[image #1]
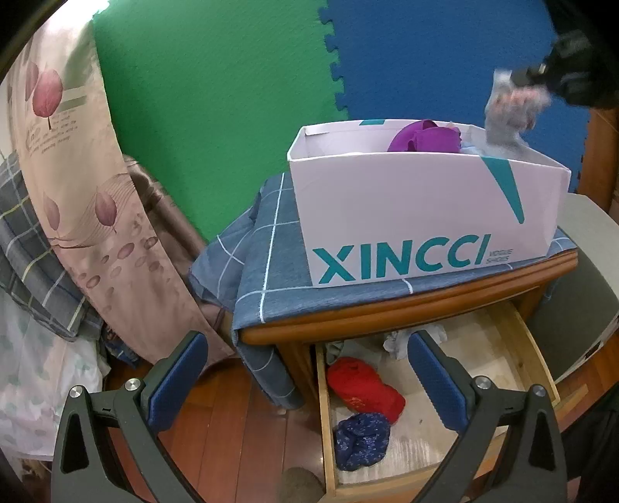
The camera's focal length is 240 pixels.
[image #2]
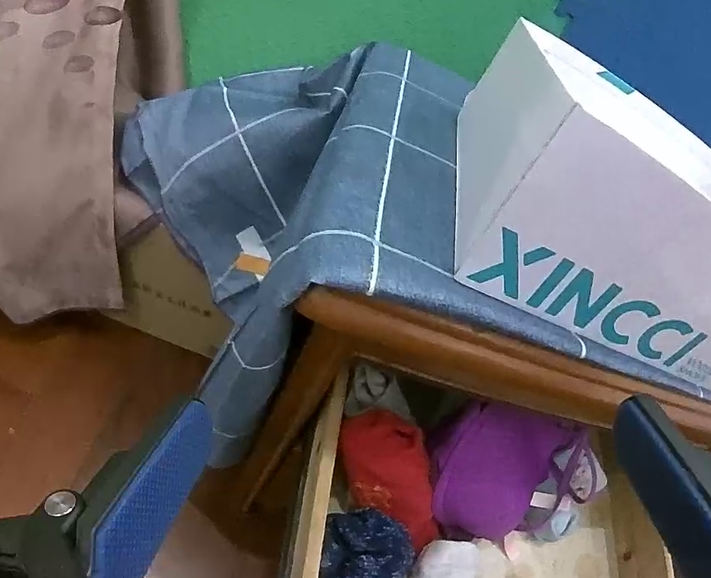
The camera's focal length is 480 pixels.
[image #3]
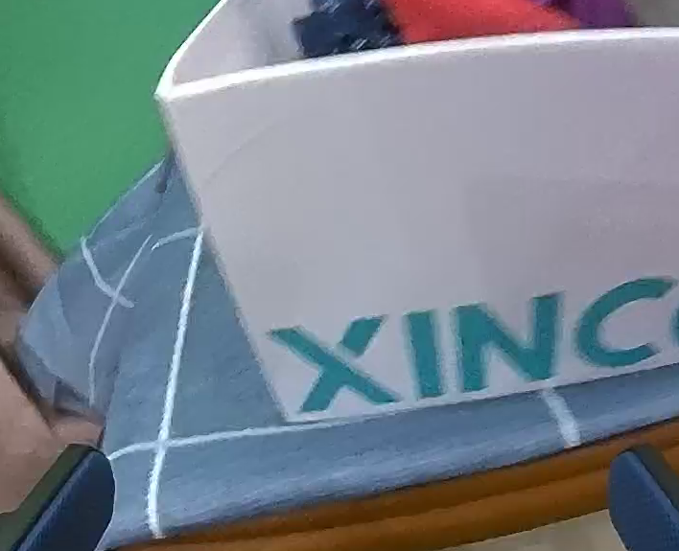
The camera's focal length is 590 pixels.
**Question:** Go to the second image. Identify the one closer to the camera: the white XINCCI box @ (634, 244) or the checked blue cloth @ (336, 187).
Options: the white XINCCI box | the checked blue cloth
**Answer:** the white XINCCI box

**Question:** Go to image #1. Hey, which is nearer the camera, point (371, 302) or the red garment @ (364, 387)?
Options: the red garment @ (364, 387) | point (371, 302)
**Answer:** point (371, 302)

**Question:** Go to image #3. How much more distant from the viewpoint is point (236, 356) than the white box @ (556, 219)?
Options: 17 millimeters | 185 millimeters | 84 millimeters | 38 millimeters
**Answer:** 84 millimeters

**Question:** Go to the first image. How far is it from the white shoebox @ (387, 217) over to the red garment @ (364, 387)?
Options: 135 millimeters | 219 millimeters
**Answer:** 219 millimeters

